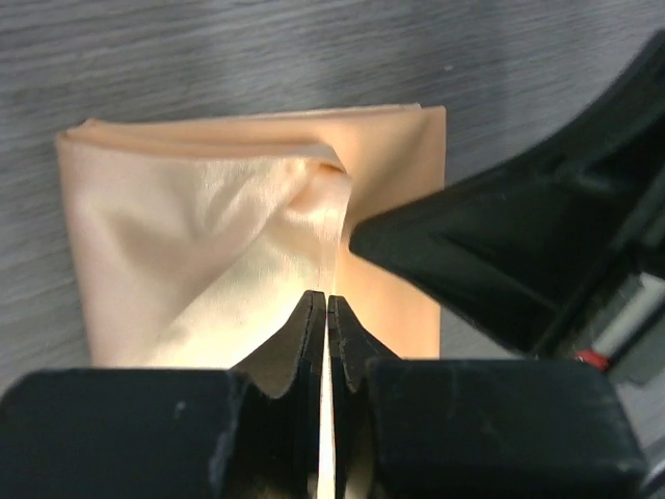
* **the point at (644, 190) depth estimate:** 4 in.
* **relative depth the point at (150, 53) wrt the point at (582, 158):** 1 in.
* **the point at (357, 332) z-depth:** 4 in.
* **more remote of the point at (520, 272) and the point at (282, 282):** The point at (282, 282).
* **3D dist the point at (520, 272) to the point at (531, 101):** 5 in.
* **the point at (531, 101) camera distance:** 8 in.
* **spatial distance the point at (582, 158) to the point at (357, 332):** 3 in.
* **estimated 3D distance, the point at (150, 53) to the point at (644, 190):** 6 in.
